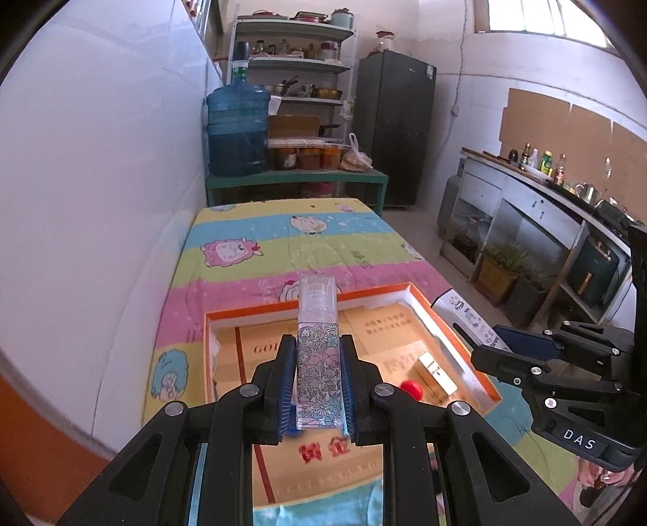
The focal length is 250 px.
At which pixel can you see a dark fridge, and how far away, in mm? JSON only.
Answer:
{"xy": [394, 126], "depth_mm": 1752}

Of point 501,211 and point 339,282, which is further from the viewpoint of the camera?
point 501,211

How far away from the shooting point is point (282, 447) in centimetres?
19.5

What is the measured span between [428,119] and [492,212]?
1.23 m

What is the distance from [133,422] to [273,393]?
0.23 metres

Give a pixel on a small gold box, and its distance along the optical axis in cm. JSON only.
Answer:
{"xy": [436, 373], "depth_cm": 25.3}

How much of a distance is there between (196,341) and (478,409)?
365 mm

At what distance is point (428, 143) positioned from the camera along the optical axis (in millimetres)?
2037

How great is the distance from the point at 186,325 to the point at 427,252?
5.321ft

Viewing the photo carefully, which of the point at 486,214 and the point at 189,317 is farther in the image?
the point at 486,214

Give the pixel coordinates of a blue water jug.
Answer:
(238,130)

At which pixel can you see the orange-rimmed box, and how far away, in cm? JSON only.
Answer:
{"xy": [366, 294], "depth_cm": 35.5}

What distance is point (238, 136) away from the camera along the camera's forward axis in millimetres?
855

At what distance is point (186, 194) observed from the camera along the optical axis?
0.55 m

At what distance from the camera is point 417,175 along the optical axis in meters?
2.12

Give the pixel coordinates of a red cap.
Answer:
[411, 389]

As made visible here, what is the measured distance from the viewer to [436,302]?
0.16 m

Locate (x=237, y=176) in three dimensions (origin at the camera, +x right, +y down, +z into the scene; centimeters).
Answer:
(-33.3, -40.9, 91.5)

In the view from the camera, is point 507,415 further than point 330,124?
No

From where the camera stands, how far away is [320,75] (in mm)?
1738

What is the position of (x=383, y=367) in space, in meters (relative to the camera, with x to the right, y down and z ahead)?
(0.076, 0.107, 0.277)

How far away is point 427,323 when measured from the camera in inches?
13.26
